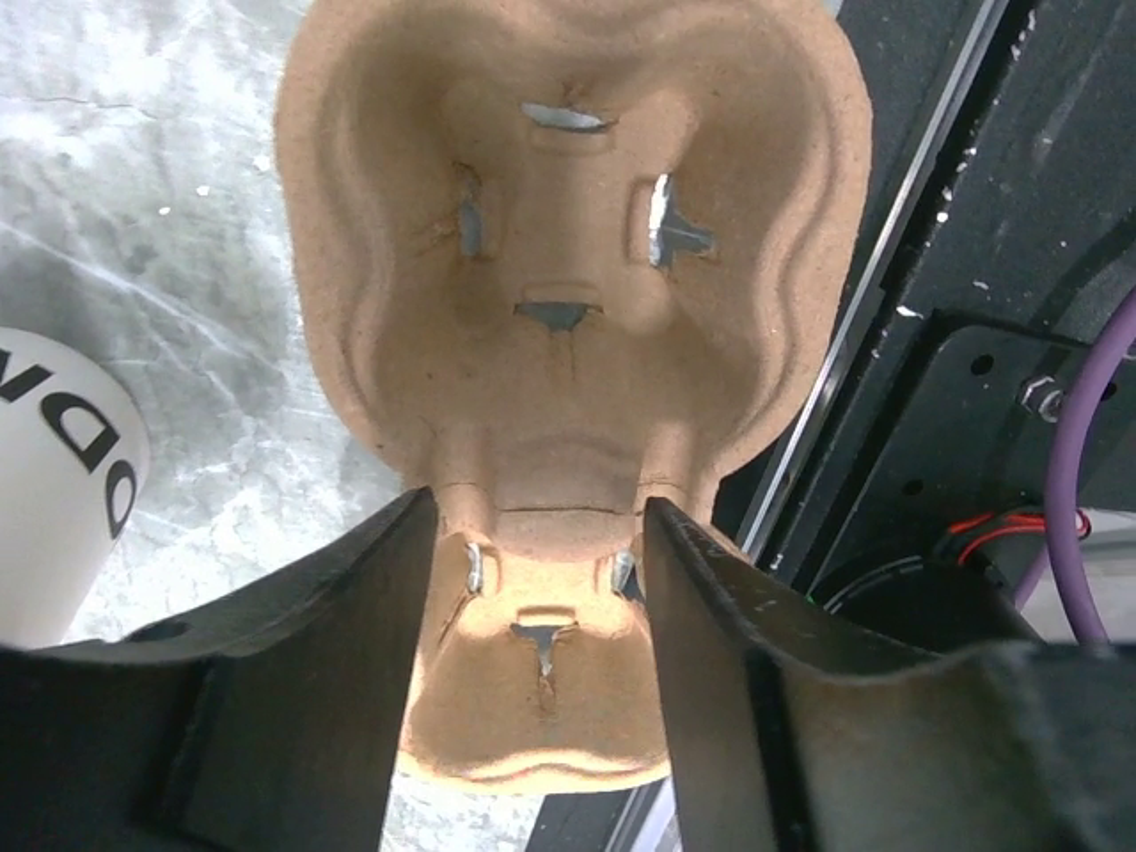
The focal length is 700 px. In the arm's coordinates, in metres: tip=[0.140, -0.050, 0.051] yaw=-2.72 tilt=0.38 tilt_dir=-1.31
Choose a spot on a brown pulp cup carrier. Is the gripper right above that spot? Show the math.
Brown pulp cup carrier: pixel (561, 345)
Going straight down, the gripper lands at: (537, 495)
Offset right in the image ≈ 0.006 m
Offset up in the image ≈ 0.024 m
Image right, in the arm's axes = (cos(yaw), sin(yaw)) = (cos(-2.72), sin(-2.72)) = (-0.912, -0.409)
Image up, in the arm's axes = (-sin(yaw), cos(yaw)) = (0.409, -0.912)
Move = offset right · image right + offset up · image up = 0.006 · (-0.912, -0.409) + 0.024 · (0.409, -0.912) = (0.004, -0.024) m
Goal = tip + move = (0.140, -0.050) + (0.004, -0.024) = (0.144, -0.074) m
Length of the move = √(0.004² + (-0.024)²) = 0.024 m
Lined up (within 0.02 m)? 0.024 ≥ 0.02, so no
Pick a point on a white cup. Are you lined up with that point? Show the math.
White cup: pixel (73, 430)
Going straight down, the gripper lands at: (537, 495)
Offset right in the image ≈ -0.105 m
Offset up in the image ≈ 0.012 m
Image right, in the arm's axes = (cos(yaw), sin(yaw)) = (cos(-2.72), sin(-2.72)) = (-0.912, -0.409)
Image up, in the arm's axes = (-sin(yaw), cos(yaw)) = (0.409, -0.912)
Move = offset right · image right + offset up · image up = -0.105 · (-0.912, -0.409) + 0.012 · (0.409, -0.912) = (0.101, 0.032) m
Goal = tip + move = (0.140, -0.050) + (0.101, 0.032) = (0.241, -0.018) m
Length of the move = √(0.101² + 0.032²) = 0.106 m
Lined up (within 0.02 m)? 0.106 ≥ 0.02, so no
